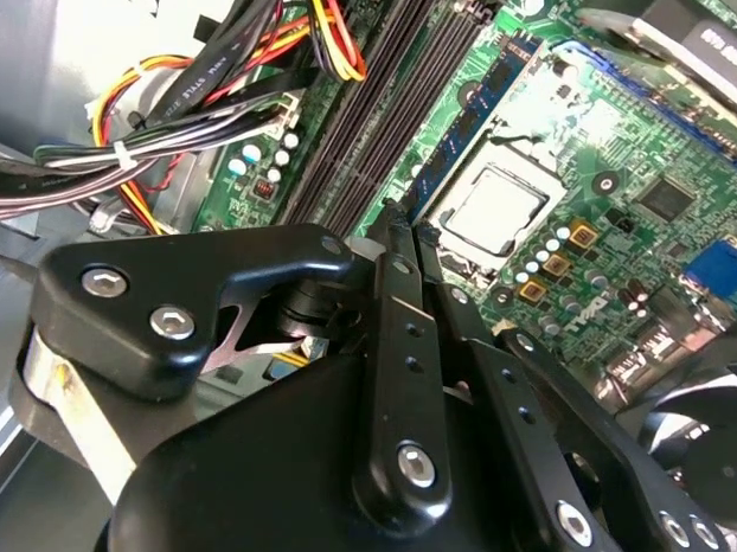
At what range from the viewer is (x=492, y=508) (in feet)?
0.232

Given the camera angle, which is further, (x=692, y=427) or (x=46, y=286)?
(x=692, y=427)

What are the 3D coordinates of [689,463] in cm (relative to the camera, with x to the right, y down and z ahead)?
(12.6, 7.4, 18.4)

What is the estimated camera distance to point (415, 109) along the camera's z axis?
0.192 meters

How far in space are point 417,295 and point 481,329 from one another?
1.8 centimetres

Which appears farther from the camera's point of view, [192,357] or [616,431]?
[616,431]

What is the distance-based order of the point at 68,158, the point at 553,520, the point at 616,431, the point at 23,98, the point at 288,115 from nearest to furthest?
the point at 553,520
the point at 616,431
the point at 68,158
the point at 288,115
the point at 23,98

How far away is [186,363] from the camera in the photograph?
2.66 inches

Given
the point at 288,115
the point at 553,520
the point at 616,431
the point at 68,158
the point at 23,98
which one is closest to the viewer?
the point at 553,520

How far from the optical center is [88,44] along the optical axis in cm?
20.2

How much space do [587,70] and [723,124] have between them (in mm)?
64

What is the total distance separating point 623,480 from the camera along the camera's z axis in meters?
0.087

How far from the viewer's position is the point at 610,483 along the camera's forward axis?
9.0cm

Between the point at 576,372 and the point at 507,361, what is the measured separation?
7.98 inches

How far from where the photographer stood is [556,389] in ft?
0.346

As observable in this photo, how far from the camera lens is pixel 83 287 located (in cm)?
6.9

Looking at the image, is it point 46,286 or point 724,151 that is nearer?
point 46,286

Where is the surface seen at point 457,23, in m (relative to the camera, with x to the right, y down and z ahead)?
(0.033, -0.094, 0.173)

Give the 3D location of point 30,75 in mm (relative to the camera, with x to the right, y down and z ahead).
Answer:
(-154, -91, 209)

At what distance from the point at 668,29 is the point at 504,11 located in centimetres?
7.2

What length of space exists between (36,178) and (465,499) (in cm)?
14.9

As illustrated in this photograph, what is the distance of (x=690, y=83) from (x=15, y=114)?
10.65 inches

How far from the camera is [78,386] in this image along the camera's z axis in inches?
2.67
